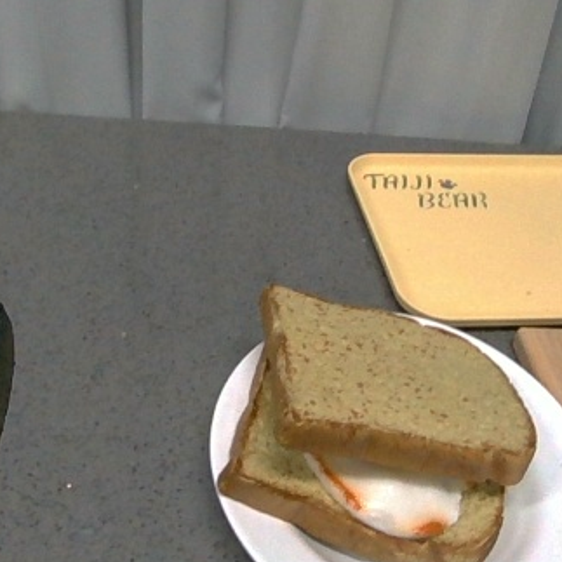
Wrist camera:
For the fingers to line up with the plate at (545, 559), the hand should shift 13.7 cm right.
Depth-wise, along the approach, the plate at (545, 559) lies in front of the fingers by 11.9 cm.
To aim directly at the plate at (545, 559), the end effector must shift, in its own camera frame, down.
